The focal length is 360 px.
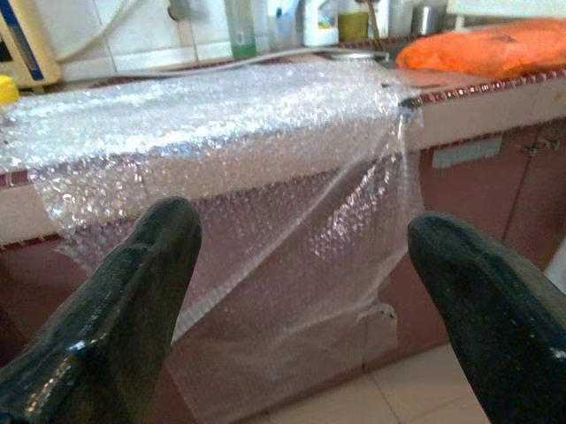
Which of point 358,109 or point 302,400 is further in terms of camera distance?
point 302,400

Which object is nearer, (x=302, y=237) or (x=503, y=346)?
(x=503, y=346)

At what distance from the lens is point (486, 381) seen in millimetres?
72

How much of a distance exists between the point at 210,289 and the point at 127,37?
0.66m

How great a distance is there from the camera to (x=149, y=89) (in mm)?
472

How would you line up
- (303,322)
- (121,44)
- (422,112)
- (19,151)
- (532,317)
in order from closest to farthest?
(532,317), (19,151), (422,112), (303,322), (121,44)

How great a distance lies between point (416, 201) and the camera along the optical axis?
0.53 meters

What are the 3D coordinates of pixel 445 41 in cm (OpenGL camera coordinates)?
(26.2, 27.7, -57.7)

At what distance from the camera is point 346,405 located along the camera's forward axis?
2.896ft

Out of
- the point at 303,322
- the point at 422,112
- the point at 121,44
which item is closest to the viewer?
the point at 422,112

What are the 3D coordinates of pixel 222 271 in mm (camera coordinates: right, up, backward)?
(-84, -82, -480)

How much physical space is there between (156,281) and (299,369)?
0.79 meters

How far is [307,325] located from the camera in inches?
26.25

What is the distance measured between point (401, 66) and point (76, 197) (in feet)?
1.86

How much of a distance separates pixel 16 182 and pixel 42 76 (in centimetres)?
41.3

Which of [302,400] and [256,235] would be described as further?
[302,400]

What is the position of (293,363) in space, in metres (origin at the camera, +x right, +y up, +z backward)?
(0.018, -0.328, -0.761)

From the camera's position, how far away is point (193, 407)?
2.313 feet

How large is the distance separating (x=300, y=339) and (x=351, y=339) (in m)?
0.14

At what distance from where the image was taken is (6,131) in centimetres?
42.0

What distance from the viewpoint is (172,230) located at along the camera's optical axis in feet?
0.28

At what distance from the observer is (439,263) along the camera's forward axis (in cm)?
8.7

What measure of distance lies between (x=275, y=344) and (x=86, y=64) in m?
0.75
